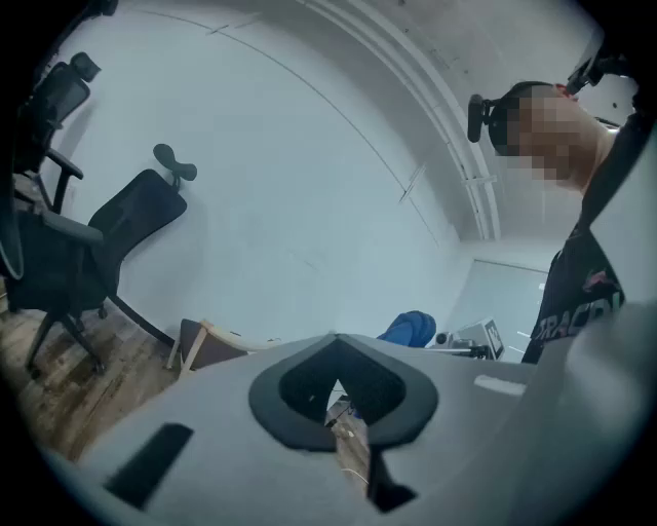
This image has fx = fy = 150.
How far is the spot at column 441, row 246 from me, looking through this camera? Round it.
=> around 162 centimeters
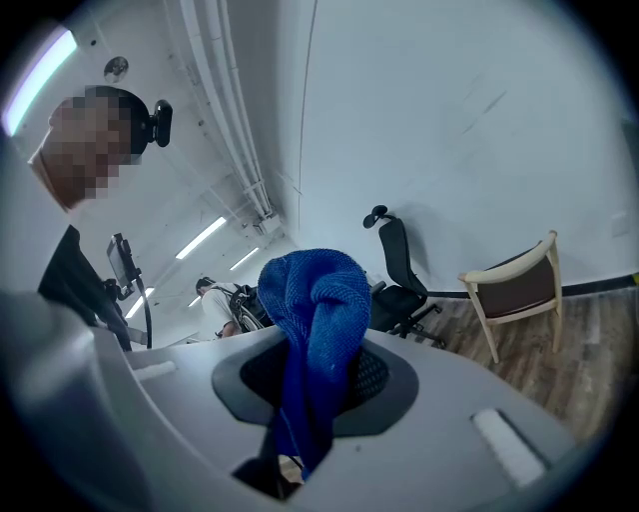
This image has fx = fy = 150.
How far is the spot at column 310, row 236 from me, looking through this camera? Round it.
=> around 362 centimeters
